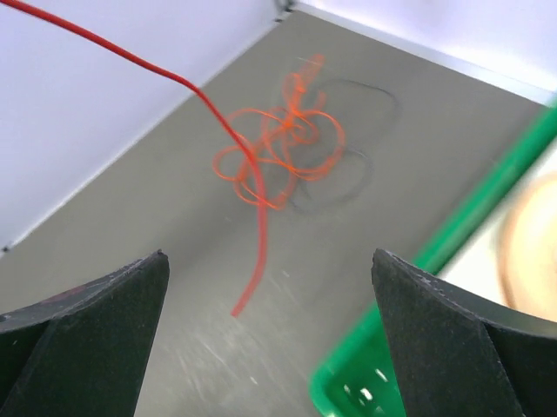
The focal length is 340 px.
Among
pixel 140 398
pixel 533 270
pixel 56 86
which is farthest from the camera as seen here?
pixel 56 86

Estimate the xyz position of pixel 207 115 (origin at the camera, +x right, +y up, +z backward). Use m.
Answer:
(-0.109, 0.149, -0.524)

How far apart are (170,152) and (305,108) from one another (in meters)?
0.210

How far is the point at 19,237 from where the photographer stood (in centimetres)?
52.1

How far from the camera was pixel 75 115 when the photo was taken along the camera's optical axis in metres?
0.540

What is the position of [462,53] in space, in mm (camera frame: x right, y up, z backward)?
(236, 203, -431)

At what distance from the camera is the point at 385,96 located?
435mm

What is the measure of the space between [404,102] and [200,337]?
365mm

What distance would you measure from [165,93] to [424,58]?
0.420 m

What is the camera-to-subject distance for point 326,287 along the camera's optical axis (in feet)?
1.115

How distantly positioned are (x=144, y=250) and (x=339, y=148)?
278mm

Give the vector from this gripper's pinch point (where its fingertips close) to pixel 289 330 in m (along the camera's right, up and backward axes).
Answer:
(0.014, -0.096, -0.183)

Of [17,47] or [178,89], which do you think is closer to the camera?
[17,47]

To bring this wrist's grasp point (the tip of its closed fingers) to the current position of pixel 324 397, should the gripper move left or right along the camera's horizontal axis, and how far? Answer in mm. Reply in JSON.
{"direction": "right", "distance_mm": 36}

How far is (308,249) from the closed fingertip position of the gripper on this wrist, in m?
0.221

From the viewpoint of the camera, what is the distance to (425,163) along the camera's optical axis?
37.2 centimetres

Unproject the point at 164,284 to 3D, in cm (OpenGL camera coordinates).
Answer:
(-4.8, -3.1, -14.3)

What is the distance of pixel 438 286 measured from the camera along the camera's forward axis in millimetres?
102

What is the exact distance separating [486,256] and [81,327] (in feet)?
1.012

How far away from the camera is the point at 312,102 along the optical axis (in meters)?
0.469

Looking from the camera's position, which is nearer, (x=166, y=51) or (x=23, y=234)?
(x=23, y=234)

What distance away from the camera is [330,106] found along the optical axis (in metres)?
0.456

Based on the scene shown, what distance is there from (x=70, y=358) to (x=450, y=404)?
0.092 metres

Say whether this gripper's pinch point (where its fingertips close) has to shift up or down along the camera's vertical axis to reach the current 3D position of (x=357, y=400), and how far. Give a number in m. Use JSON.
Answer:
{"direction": "down", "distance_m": 0.137}

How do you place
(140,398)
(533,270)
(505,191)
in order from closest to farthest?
1. (533,270)
2. (505,191)
3. (140,398)

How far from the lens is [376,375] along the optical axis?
28.7cm

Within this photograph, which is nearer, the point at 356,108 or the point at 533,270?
the point at 533,270
